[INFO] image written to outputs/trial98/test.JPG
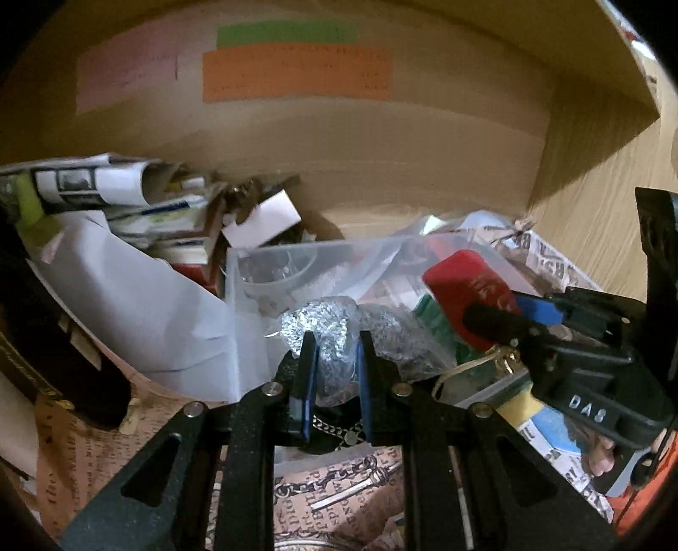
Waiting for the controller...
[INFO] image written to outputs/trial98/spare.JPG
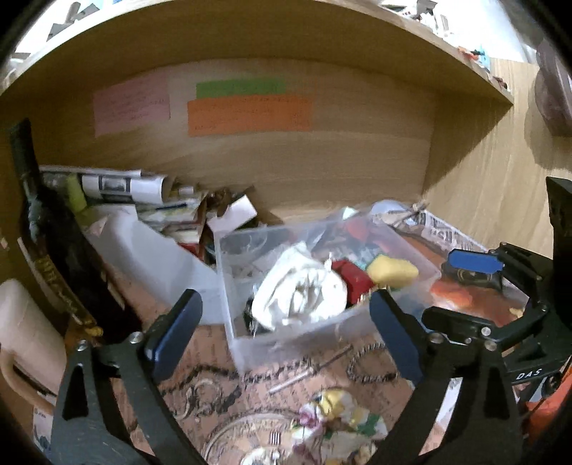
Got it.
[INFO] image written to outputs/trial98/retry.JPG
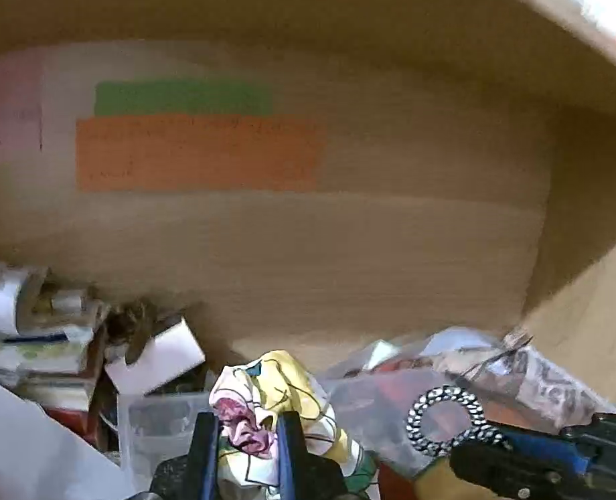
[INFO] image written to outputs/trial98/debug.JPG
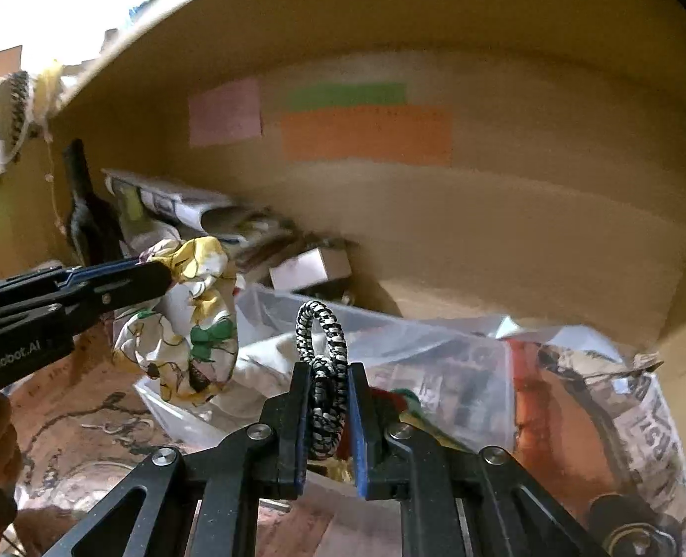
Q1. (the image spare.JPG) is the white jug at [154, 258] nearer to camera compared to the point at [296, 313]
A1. no

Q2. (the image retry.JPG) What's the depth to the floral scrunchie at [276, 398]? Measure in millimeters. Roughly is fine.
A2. The z-distance from the camera to the floral scrunchie at [276, 398] is 123 mm.

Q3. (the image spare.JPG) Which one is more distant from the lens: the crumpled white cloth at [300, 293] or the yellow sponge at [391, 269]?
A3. Between the crumpled white cloth at [300, 293] and the yellow sponge at [391, 269], the one lying at greater depth is the yellow sponge.

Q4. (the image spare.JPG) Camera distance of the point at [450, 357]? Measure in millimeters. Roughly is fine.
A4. The distance from the camera to the point at [450, 357] is 50 mm.

